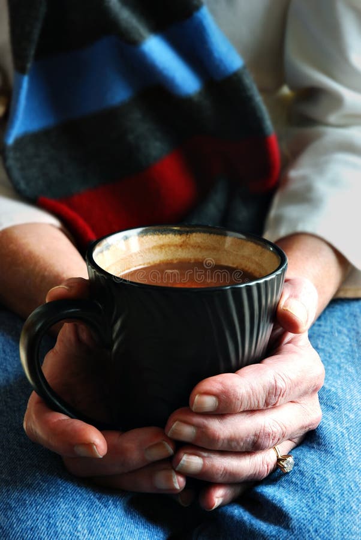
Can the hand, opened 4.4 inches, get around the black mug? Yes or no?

yes

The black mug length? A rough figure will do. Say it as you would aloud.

five inches

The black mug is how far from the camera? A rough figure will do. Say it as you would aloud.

fifteen inches

